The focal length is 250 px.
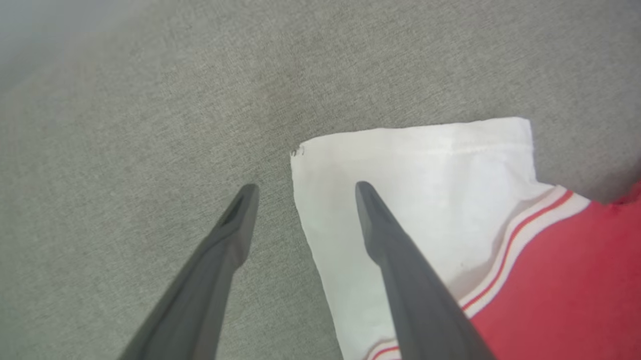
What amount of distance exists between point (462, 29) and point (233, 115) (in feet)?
0.498

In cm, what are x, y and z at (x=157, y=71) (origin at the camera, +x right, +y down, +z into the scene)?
(-10.7, -6.5, 16.0)

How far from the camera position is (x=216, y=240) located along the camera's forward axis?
0.252 feet

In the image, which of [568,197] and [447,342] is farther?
[568,197]

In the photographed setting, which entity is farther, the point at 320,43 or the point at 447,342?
the point at 320,43

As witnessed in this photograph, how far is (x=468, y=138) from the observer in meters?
0.141

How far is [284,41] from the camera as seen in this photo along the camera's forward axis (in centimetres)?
15.5

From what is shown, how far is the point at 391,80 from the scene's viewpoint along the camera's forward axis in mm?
150

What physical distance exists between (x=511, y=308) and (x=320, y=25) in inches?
8.25

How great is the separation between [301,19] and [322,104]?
0.057 m

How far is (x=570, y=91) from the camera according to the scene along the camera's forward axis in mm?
146

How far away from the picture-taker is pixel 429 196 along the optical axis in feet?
0.467

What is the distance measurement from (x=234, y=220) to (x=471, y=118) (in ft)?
0.471

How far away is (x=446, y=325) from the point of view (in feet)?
0.171

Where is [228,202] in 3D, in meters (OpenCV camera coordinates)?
(-0.056, 0.019, 0.151)

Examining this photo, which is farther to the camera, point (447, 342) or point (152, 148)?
point (152, 148)

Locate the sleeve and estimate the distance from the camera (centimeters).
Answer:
(425, 170), 14.3 centimeters

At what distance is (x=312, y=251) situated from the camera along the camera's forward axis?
148 mm
